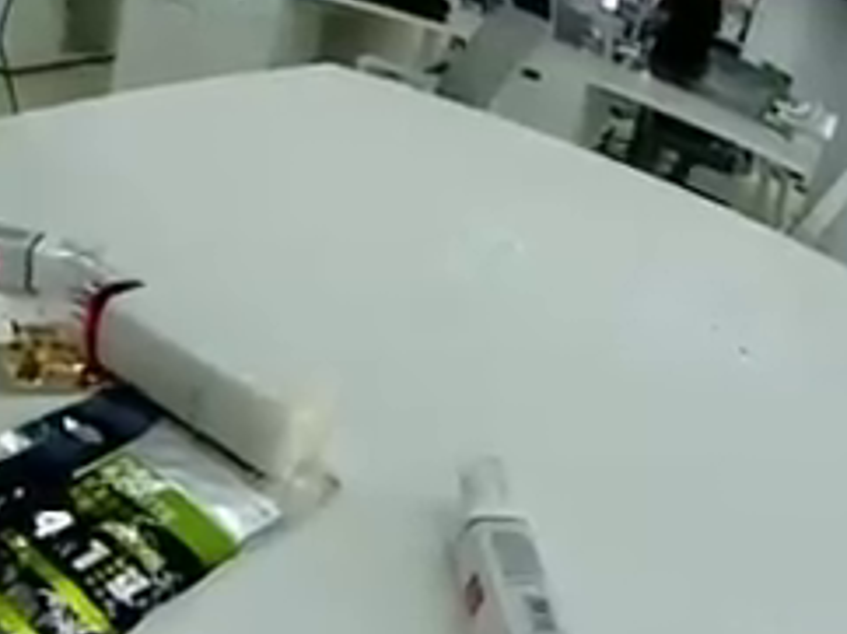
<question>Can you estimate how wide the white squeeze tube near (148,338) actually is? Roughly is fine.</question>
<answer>42 millimeters</answer>
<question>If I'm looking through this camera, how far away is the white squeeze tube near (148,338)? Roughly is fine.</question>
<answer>337 millimeters</answer>
